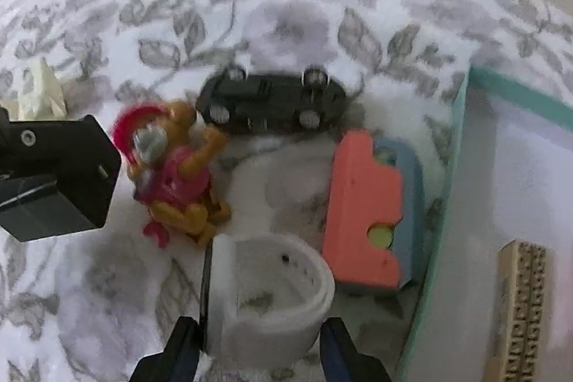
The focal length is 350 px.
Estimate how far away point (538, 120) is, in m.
0.14
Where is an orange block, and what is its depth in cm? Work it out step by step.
Position in the image: (365, 190)
Opposite edges: (327, 209), (402, 211)
Size in pixels = sqrt((402 - 327)^2 + (211 - 209)^2) = 75 px
Actual size ≈ 3.1 cm
Distance from the camera = focal length * actual size / size in pixels = 350 * 3.1 / 75 = 14.5 cm
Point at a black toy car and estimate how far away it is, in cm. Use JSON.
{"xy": [241, 102], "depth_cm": 16.4}
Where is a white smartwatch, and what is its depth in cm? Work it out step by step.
Position in the image: (266, 285)
Opposite edges: (267, 233), (267, 368)
Size in pixels = 368 - 233 = 135 px
Actual size ≈ 5.0 cm
Distance from the camera = focal length * actual size / size in pixels = 350 * 5.0 / 135 = 13.0 cm
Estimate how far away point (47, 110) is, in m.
0.21
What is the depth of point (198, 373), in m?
0.14
